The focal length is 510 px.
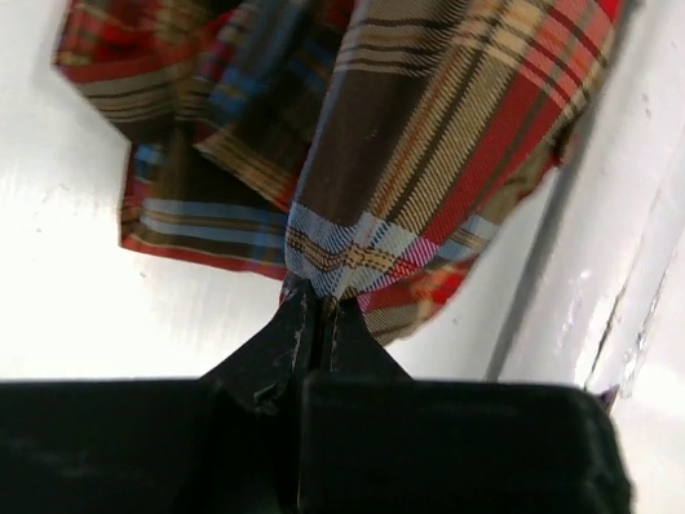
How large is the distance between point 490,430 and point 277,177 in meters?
0.244

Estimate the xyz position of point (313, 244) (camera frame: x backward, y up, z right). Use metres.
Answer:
(-0.132, 0.003, -0.008)

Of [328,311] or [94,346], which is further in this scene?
[94,346]

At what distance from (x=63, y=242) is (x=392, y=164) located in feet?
0.693

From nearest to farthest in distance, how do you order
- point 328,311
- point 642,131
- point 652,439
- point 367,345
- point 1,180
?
point 367,345 → point 328,311 → point 1,180 → point 642,131 → point 652,439

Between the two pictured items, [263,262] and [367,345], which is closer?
[367,345]

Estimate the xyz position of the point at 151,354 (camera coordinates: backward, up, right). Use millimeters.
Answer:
(-302, -58, -113)

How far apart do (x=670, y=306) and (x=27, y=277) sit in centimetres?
50.2

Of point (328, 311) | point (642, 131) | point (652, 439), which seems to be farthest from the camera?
point (652, 439)

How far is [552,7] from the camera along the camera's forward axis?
0.430 ft

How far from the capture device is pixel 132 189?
0.855 feet

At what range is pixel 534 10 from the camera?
0.425 ft

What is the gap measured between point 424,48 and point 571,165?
276mm

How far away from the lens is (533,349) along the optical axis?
40.7cm

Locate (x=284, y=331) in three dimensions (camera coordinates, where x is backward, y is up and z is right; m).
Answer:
(-0.105, -0.015, -0.012)

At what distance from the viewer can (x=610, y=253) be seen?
0.402 metres

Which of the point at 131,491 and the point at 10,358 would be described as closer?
the point at 131,491

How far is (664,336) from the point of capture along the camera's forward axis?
46.8 cm

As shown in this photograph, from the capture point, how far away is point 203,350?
31.2 centimetres

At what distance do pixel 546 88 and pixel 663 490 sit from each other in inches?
23.46

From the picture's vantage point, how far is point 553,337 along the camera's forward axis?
0.410 meters

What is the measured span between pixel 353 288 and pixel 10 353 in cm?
23.9

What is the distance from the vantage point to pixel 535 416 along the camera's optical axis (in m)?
0.033
